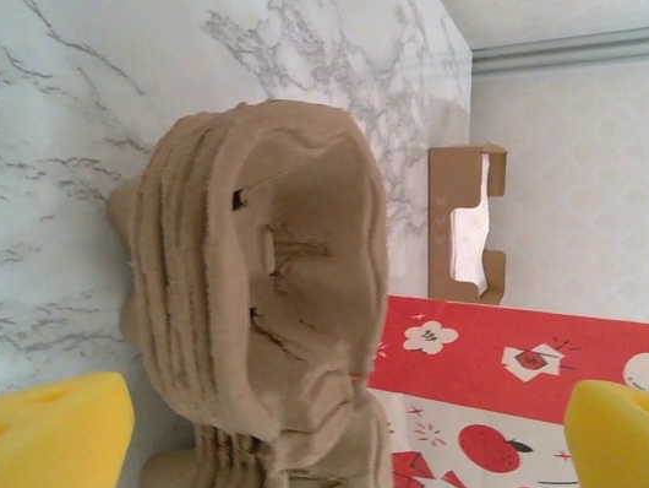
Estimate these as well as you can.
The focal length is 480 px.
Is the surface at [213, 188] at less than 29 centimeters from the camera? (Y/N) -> Y
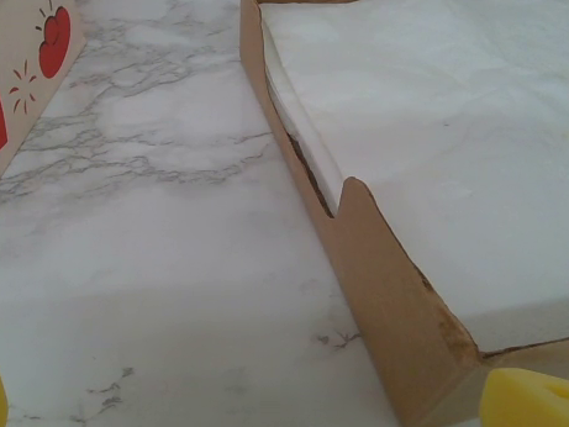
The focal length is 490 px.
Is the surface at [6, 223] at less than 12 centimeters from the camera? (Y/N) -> N
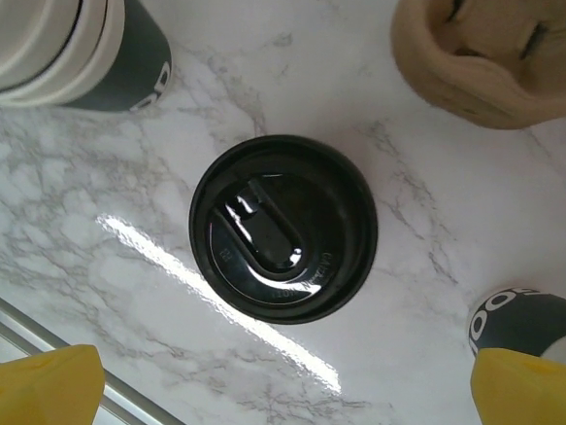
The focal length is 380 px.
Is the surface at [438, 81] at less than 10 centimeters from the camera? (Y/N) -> N
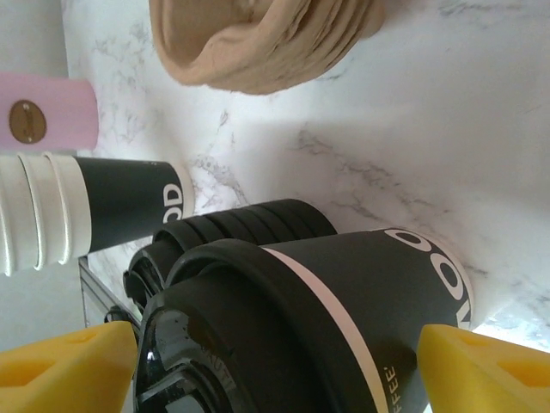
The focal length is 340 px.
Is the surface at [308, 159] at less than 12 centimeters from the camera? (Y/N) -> N
